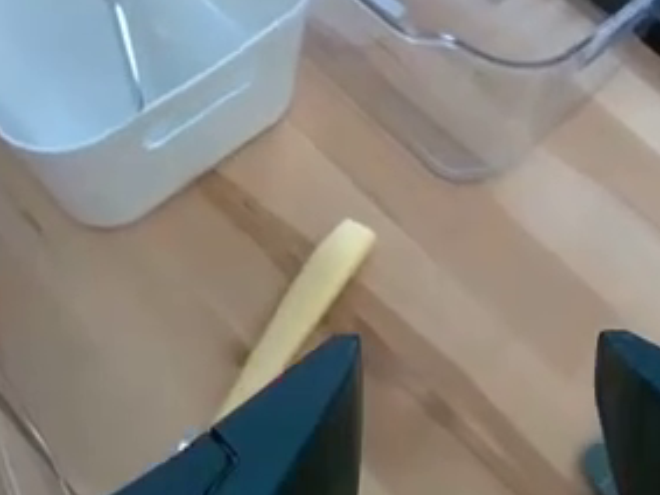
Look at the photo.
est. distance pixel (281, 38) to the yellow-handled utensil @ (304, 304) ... 110 mm
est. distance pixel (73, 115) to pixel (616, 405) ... 331 mm
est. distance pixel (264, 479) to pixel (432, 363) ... 269 mm
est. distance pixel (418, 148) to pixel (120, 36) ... 160 mm
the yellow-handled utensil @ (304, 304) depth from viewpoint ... 328 mm
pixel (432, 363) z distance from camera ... 328 mm
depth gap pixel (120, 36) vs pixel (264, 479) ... 330 mm
